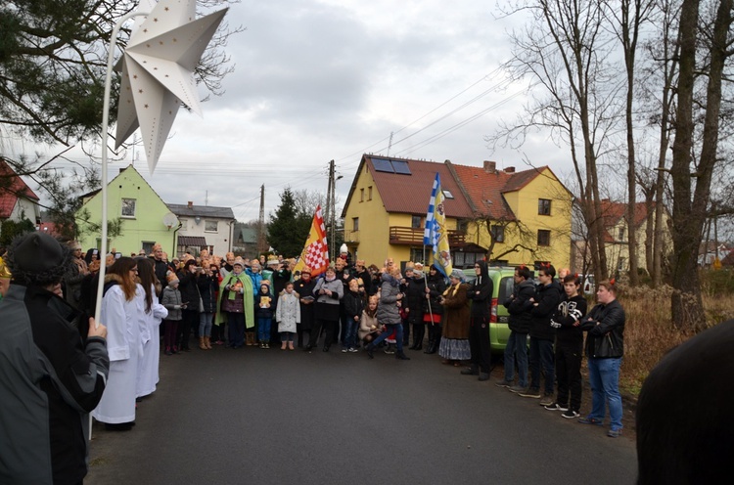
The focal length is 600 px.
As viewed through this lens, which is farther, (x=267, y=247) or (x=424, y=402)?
(x=267, y=247)

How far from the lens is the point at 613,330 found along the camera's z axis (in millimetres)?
7469

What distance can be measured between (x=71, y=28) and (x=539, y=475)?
26.0ft

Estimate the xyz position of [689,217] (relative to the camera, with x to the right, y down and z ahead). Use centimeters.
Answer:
(658, -51, 1233)

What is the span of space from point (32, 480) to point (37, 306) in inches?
33.0

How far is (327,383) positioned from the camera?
971 cm

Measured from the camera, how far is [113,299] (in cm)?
672

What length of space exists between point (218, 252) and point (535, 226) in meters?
39.6

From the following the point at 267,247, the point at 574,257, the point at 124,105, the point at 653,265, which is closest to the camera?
the point at 124,105

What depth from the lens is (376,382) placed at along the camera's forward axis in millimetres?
9977

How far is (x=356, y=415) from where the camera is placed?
7.78 metres

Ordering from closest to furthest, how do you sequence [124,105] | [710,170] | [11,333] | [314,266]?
[11,333] < [124,105] < [710,170] < [314,266]

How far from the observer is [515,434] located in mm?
7223

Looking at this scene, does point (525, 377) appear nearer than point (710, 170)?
Yes

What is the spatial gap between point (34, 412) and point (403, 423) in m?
5.15

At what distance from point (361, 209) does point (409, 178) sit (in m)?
5.41

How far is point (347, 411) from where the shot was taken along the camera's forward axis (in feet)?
26.1

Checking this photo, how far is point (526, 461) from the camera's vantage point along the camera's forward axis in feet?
20.4

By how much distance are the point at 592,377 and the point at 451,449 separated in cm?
243

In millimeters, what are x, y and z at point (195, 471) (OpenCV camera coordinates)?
(-1581, 2113, 5562)

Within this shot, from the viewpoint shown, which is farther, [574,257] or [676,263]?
[574,257]

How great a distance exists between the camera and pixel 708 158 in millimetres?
12266

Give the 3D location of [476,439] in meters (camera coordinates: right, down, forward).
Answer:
(1.25, 2.25, 6.91)
